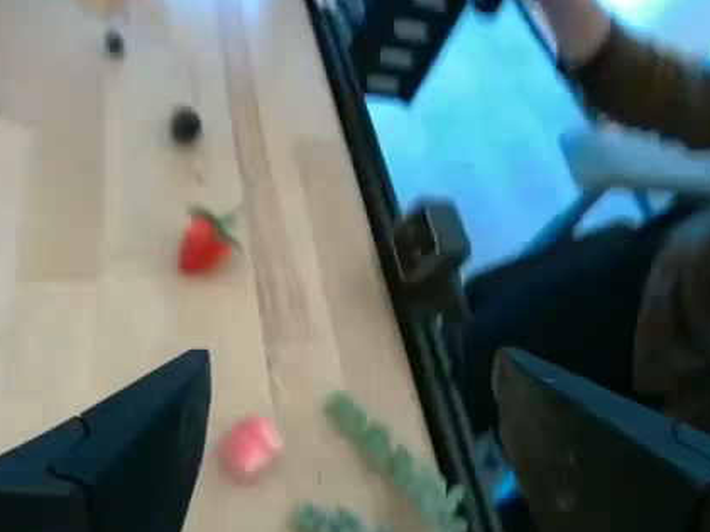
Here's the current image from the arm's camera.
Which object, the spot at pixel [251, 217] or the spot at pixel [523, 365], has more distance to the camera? The spot at pixel [251, 217]
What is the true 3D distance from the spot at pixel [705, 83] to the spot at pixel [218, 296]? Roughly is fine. 478mm
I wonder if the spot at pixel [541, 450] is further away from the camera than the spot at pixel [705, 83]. No
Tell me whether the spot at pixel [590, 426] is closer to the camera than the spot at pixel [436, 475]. Yes
